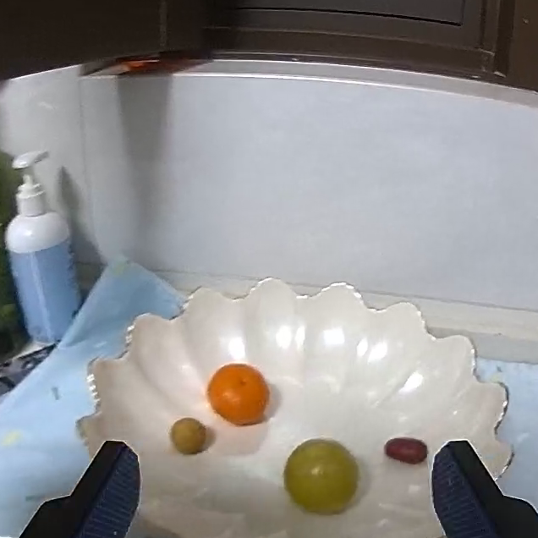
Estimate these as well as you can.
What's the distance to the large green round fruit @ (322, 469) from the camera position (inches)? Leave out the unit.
12.2
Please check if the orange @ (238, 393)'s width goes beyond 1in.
yes
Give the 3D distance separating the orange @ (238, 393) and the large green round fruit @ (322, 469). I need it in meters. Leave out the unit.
0.098
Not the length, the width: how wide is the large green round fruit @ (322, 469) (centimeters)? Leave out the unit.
4.6
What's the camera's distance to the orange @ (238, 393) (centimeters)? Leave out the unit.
38.0
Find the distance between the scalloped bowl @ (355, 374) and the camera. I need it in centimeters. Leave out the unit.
43.3
